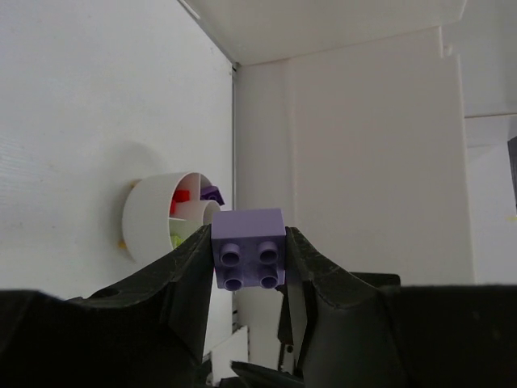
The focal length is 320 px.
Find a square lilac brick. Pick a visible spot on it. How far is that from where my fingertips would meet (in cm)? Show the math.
Where the fingertips would meet: pixel (248, 233), depth ≈ 14.9 cm
Square lilac brick: pixel (248, 238), depth ≈ 13.2 cm
Ahead = object depth − fingertip depth = 13.2 − 14.9 = -1.7 cm
Right of the fingertips ≈ 0.1 cm
Down from the fingertips ≈ 0.0 cm
Distance = √(ahead² + right² + down²) = √((-1.7)² + 0.1² + 0.0²) = 1.7 cm
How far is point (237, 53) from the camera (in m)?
0.860
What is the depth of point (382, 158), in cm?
76.4
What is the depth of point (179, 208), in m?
0.456
